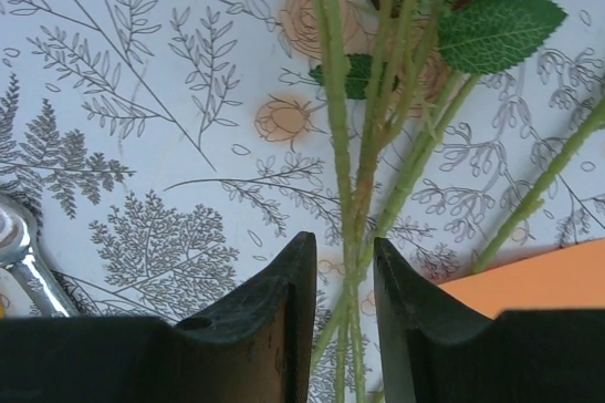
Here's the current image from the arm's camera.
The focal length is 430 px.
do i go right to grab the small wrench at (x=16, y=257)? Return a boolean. False
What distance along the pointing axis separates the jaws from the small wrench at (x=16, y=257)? 0.007 metres.
